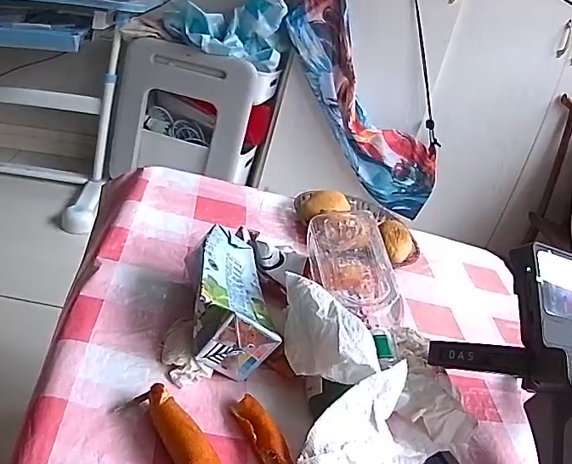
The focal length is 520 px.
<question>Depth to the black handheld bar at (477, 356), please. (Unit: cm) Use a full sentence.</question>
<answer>The black handheld bar at (477, 356) has a depth from the camera of 36.4 cm.</answer>
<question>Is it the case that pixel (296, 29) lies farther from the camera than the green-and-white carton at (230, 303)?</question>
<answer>Yes.</answer>
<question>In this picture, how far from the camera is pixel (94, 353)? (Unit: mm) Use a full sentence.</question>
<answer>In camera coordinates, pixel (94, 353) has a depth of 333 mm.</answer>
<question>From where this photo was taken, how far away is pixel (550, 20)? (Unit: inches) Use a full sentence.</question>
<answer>The range from the camera to pixel (550, 20) is 53.4 in.</answer>
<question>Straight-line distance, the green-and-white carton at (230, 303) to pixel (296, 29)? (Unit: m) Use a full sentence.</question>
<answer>The Euclidean distance from the green-and-white carton at (230, 303) to pixel (296, 29) measures 1.076 m.</answer>
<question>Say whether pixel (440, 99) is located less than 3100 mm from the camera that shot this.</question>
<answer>Yes.</answer>
